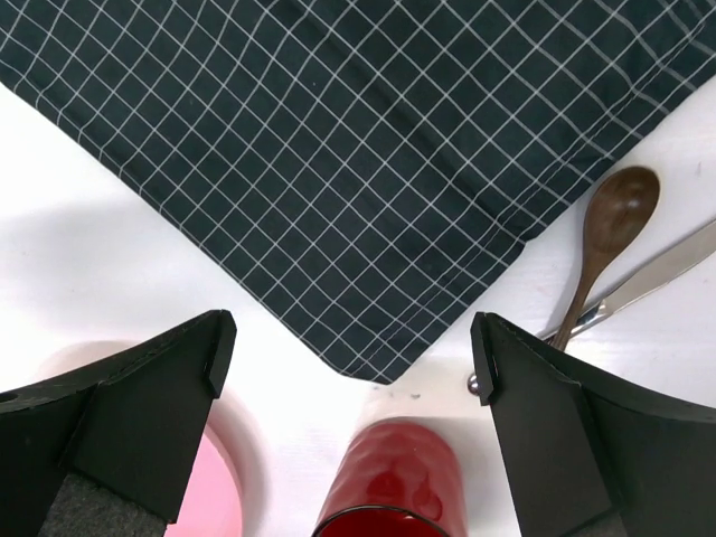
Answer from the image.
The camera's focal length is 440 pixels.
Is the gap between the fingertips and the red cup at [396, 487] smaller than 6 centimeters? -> no
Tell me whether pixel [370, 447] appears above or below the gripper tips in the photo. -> below
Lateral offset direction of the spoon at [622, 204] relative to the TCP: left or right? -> right
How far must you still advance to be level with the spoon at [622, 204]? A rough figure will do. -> approximately 9 centimeters
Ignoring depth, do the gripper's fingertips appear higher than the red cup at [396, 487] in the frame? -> yes
